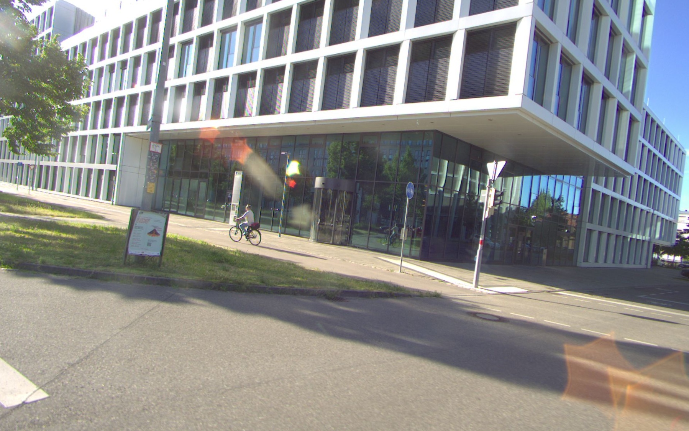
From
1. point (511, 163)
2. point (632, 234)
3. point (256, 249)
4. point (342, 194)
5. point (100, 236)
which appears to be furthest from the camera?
point (632, 234)

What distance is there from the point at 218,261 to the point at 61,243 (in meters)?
3.72

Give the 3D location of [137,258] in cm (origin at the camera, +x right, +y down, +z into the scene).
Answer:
(-425, 84, 776)

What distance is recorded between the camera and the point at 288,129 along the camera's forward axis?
2336 centimetres

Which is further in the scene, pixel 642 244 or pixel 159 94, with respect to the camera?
pixel 642 244

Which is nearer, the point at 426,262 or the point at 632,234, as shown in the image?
the point at 426,262

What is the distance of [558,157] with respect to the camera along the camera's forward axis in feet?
71.1

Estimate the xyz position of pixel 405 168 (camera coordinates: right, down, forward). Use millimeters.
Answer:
(7594, -5696, 47484)

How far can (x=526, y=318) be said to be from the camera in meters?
8.27

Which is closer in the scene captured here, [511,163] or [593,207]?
[511,163]

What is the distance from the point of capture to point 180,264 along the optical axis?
29.0 feet

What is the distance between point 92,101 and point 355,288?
43.3 metres

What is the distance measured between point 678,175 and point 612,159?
47162 mm

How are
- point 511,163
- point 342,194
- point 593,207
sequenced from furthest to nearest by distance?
1. point 593,207
2. point 342,194
3. point 511,163

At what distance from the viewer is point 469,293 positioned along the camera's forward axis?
11.1 m

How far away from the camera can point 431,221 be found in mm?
19366

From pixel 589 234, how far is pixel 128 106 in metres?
44.3

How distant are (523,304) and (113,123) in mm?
39870

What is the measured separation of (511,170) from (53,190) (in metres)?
51.4

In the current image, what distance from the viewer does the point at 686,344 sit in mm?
7528

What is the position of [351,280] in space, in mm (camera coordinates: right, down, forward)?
(187, 1744, 10458)

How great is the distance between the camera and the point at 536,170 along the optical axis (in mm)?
26451

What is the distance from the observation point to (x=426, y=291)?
1005cm
